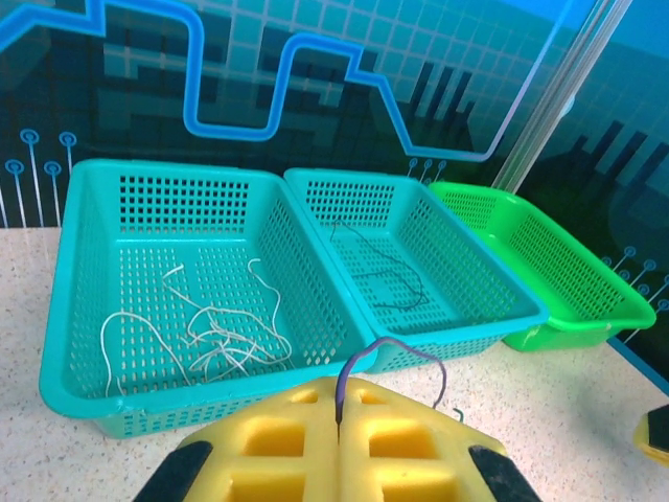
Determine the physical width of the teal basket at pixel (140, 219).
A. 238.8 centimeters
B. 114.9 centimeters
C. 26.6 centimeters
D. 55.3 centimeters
C
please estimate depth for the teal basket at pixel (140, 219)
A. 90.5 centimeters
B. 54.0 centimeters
B
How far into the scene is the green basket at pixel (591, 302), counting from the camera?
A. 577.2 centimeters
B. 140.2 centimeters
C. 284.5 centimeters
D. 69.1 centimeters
D
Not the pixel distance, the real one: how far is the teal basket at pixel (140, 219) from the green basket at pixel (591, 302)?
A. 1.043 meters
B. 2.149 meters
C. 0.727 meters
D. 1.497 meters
C
